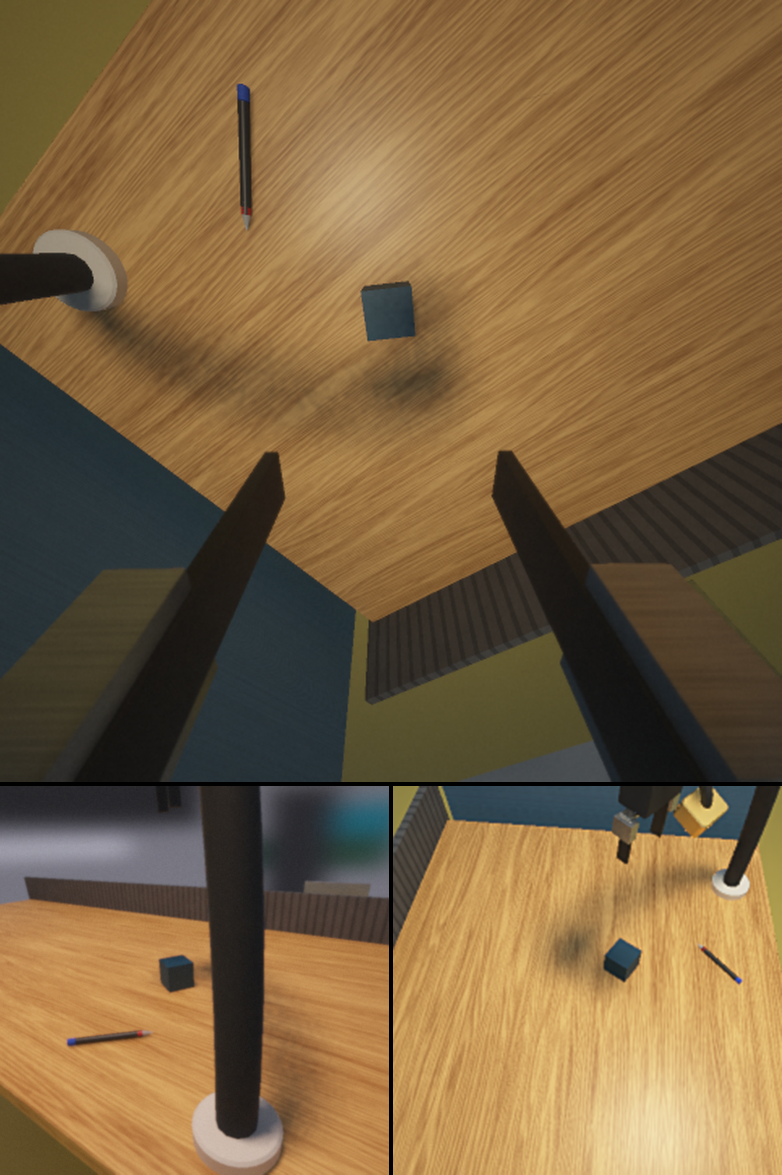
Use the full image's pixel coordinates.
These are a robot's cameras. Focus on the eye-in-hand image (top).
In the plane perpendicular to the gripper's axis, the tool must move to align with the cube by 0 cm right and 2 cm up.
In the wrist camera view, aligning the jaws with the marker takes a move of 15 cm left and 18 cm up.
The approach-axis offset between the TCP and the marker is 31 cm.
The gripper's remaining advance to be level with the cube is 27 cm.
